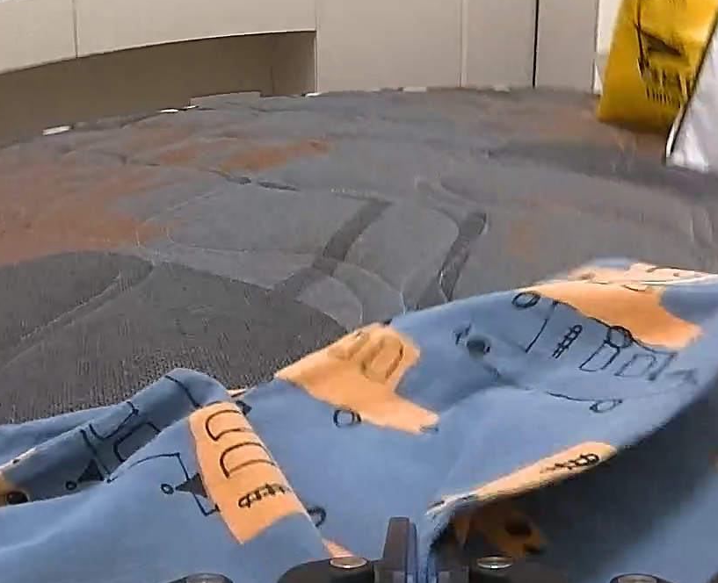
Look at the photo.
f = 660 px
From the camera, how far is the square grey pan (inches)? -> This photo doesn't show any square grey pan.
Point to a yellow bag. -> (x=656, y=44)
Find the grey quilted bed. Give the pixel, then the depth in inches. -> (x=106, y=298), 15.0 inches
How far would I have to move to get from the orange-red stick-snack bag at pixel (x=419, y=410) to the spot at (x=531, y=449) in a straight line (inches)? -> There isn't an orange-red stick-snack bag in this view.
